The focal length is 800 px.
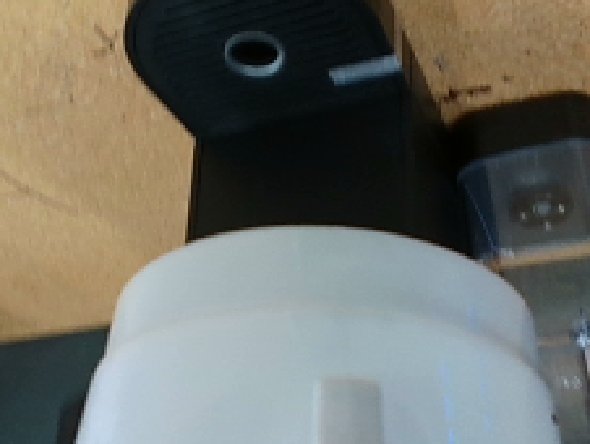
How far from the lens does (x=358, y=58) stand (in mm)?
365

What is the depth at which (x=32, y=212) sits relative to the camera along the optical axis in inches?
22.58

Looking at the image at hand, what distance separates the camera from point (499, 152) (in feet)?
1.410

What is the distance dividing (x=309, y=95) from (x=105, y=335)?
0.458 meters

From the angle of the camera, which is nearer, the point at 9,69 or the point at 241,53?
the point at 241,53

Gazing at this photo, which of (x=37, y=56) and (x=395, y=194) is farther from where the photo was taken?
(x=37, y=56)

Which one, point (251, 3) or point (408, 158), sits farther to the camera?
point (408, 158)

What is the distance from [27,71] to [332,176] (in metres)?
0.179

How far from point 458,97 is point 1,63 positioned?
0.245m

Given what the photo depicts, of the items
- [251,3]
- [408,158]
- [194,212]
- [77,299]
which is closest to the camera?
[251,3]

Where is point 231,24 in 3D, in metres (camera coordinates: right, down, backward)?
(-0.028, -0.086, -0.349)

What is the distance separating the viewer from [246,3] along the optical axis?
33.8 centimetres

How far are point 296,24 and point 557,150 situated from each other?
6.27 inches

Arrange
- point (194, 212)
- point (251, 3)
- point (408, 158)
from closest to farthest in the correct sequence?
point (251, 3) → point (408, 158) → point (194, 212)

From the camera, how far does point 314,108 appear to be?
0.400 metres

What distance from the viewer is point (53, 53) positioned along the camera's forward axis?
0.416 m

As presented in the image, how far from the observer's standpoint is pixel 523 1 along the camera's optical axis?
0.374 meters

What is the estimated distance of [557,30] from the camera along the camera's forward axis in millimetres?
390

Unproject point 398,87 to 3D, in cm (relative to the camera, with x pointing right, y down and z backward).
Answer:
(4.9, -6.4, -38.3)

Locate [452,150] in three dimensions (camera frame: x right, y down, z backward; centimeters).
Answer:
(8.8, -4.0, -44.9)

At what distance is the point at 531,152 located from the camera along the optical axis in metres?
0.423

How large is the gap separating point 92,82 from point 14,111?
0.196 ft

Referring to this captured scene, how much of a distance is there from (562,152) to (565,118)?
0.019 m
